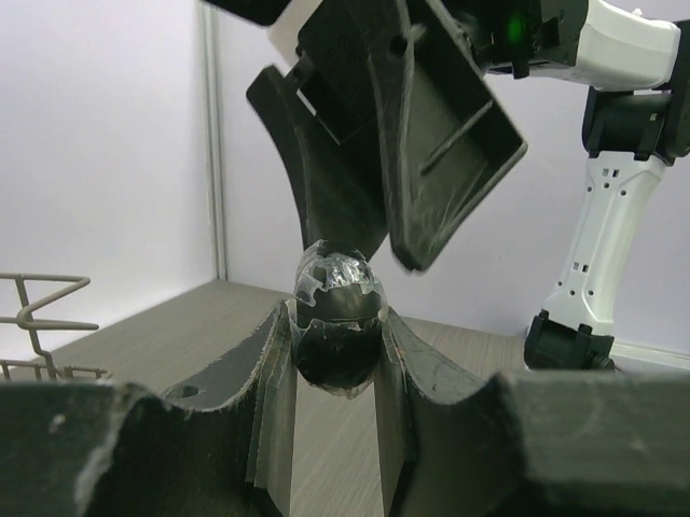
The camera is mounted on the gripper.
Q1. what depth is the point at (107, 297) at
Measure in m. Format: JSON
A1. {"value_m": 0.795}

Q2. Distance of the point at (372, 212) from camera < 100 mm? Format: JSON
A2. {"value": false}

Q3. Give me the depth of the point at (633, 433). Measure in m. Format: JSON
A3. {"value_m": 0.032}

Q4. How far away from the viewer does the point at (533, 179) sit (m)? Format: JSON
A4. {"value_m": 0.735}

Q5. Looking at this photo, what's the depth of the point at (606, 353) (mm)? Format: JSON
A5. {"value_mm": 453}

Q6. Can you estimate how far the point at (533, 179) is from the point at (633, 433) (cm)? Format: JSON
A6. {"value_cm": 78.2}

